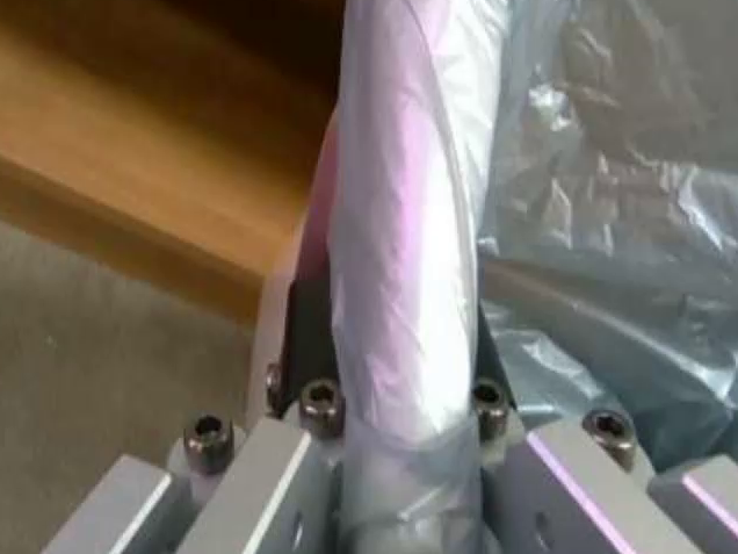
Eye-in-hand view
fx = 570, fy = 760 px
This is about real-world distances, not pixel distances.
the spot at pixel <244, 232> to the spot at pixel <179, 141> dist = 77 millimetres.
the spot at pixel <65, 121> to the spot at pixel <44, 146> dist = 25 millimetres.
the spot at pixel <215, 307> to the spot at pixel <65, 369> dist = 120 millimetres.
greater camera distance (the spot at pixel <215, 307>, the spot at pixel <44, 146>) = The spot at pixel <215, 307>.
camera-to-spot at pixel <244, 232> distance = 434 millimetres.
